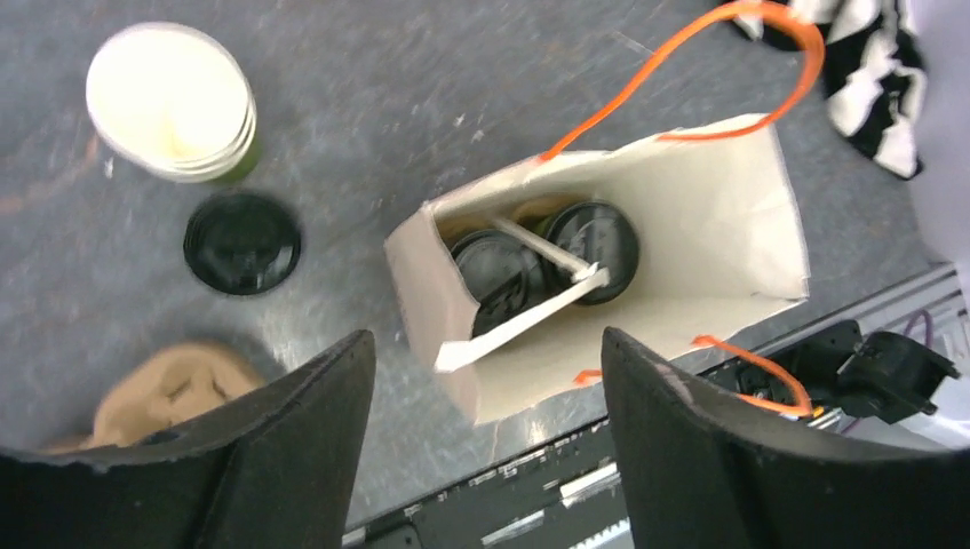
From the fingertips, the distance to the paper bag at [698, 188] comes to 10in.
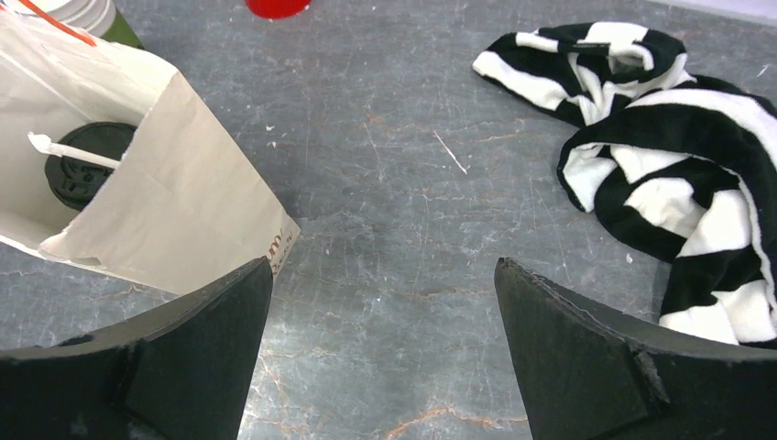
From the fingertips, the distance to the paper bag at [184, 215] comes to 7in.
